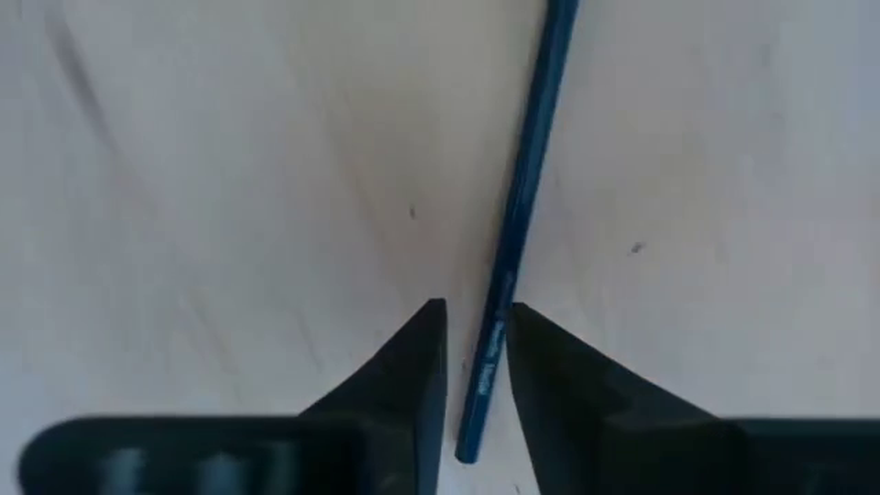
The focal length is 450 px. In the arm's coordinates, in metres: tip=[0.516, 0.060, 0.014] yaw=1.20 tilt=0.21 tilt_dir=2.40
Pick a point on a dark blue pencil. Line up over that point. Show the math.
Dark blue pencil: at (516, 219)
Where the gripper would land: (472, 307)
Offset right in the picture ≈ 0.010 m
Offset up in the picture ≈ 0.024 m
Picture right, in the arm's axes = (cos(yaw), sin(yaw)) = (cos(1.20), sin(1.20)) = (0.362, 0.932)
Picture up, in the arm's axes = (-sin(yaw), cos(yaw)) = (-0.932, 0.362)
Move = offset right × picture right + offset up × picture up = 0.010 × (0.362, 0.932) + 0.024 × (-0.932, 0.362) = (-0.019, 0.018) m
Target = tip + move = (0.516, 0.060) + (-0.019, 0.018) = (0.497, 0.078) m
Length of the move = √((-0.019)² + 0.018²) = 0.026 m
Lined up already (within 0.02 m)? 0.026 ≥ 0.02, so no
